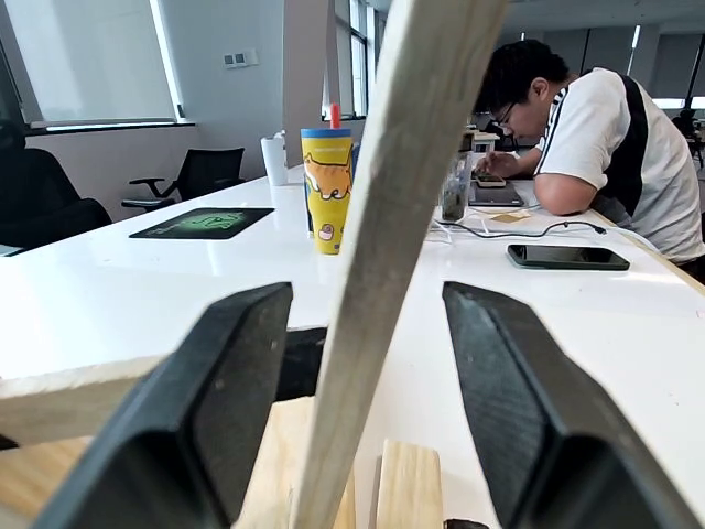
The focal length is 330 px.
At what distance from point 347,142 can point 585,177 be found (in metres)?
0.54

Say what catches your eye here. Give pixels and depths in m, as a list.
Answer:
- leg (387, 230): 0.066 m

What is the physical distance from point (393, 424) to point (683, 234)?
3.084ft

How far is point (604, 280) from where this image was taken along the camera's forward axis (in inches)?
18.30

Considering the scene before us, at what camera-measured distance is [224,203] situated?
1046 millimetres

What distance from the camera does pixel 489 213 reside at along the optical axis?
2.620 feet

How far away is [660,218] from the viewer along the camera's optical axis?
0.80 meters

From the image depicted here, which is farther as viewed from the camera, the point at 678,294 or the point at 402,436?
the point at 678,294

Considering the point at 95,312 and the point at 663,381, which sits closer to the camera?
the point at 663,381

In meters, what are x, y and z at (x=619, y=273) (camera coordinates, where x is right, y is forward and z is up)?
(0.373, 0.480, 0.009)

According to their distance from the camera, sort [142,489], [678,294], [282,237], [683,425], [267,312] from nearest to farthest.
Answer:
[142,489] → [267,312] → [683,425] → [678,294] → [282,237]

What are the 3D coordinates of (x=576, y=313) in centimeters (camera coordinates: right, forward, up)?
(25.5, 39.4, -3.9)

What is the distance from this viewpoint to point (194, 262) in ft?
1.94

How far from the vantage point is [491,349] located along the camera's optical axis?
0.228 feet

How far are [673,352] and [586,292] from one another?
128 millimetres

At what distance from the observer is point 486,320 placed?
71 mm

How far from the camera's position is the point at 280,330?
88mm

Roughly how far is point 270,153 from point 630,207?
3.657 feet
